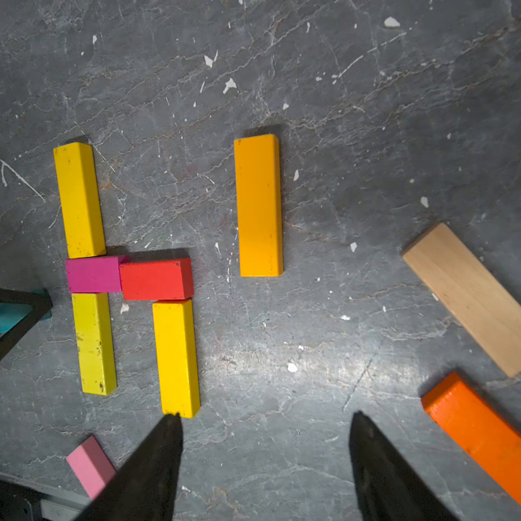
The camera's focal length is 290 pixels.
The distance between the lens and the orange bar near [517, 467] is 0.176 meters.
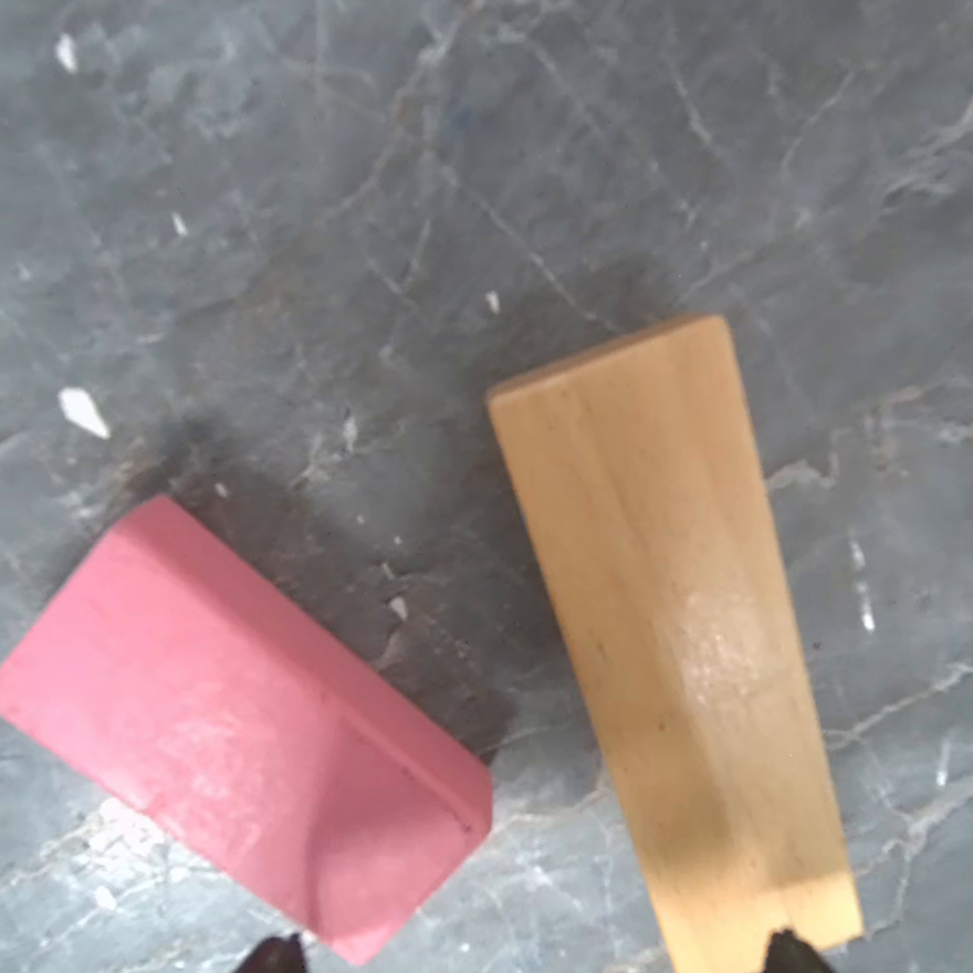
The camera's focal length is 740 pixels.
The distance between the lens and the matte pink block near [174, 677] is 0.093 meters.
